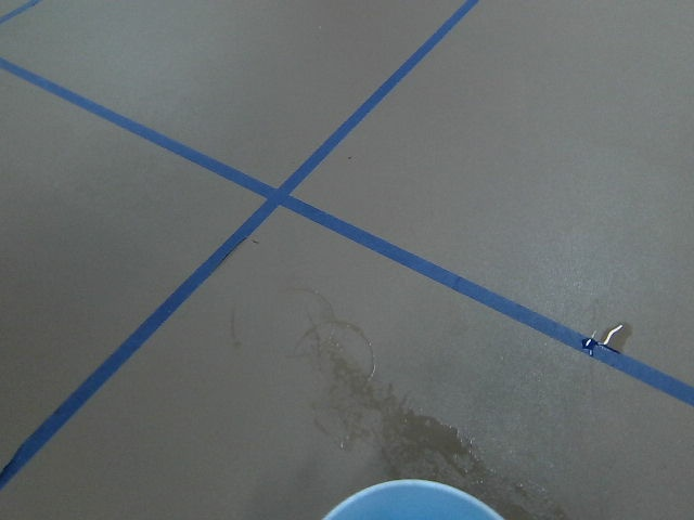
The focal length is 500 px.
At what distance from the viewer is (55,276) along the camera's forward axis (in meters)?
0.311

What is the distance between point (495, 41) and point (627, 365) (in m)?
0.302

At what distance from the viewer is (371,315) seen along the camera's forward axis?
285 millimetres

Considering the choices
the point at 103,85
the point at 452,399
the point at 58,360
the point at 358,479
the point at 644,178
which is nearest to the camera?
the point at 358,479

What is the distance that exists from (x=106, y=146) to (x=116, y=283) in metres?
0.131

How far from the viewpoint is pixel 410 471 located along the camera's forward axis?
0.236m

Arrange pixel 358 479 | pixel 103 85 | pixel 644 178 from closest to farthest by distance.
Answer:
pixel 358 479
pixel 644 178
pixel 103 85

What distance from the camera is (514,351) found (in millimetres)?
269

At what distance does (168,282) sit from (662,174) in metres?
0.331

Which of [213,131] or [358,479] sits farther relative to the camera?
[213,131]

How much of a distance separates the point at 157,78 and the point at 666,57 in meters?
0.428

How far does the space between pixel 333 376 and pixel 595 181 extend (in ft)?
0.724

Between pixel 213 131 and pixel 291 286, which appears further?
pixel 213 131

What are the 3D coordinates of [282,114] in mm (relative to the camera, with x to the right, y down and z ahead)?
(-51, -113, 393)

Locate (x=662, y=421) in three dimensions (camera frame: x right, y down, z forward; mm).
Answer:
(154, 80, 244)

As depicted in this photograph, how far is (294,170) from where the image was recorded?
356 mm

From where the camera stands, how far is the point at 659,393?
0.827ft

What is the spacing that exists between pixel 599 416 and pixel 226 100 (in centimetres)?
34.4

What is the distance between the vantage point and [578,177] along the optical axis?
340 millimetres

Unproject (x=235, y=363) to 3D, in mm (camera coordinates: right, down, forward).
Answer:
(-61, 57, 272)

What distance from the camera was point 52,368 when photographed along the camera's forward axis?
275mm

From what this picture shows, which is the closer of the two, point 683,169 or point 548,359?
point 548,359

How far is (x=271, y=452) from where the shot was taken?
0.244m
